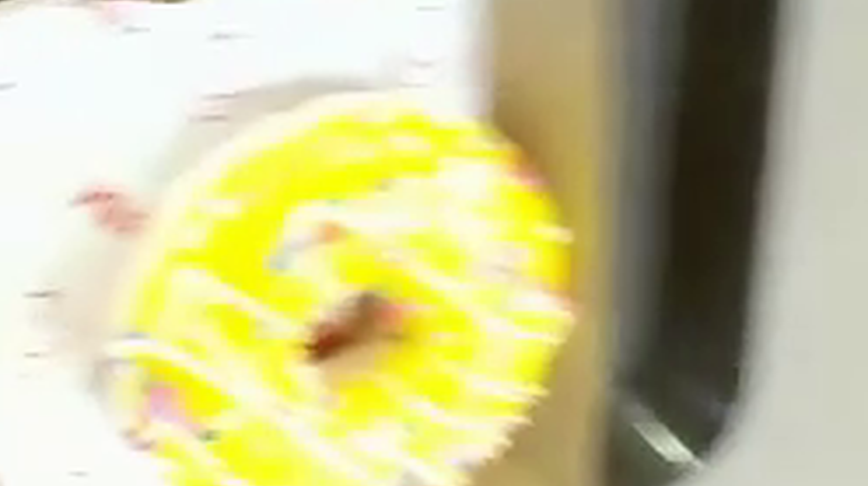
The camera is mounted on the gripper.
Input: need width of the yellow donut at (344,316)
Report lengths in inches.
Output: 3.7 in
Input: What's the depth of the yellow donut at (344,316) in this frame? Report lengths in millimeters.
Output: 244 mm
